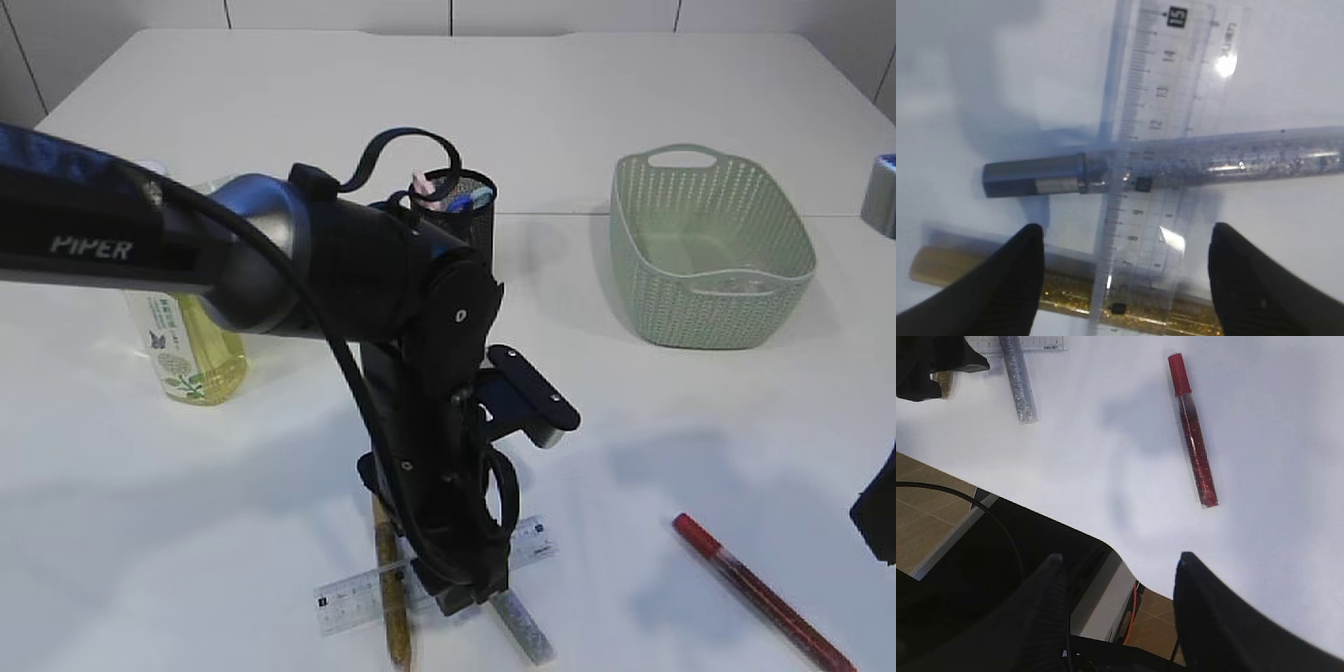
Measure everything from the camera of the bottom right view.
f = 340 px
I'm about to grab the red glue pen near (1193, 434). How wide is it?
0.014 m
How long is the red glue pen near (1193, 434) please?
0.129 m
